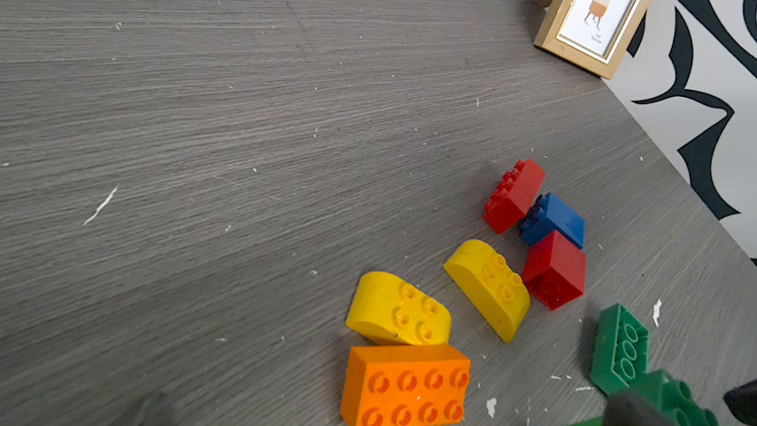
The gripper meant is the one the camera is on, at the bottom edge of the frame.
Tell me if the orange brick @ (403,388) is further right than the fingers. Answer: yes
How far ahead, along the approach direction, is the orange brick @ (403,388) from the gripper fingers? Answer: 85 millimetres from the fingertips.
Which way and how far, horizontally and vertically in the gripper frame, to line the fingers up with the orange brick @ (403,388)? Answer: Go 11 millimetres right and 98 millimetres down.
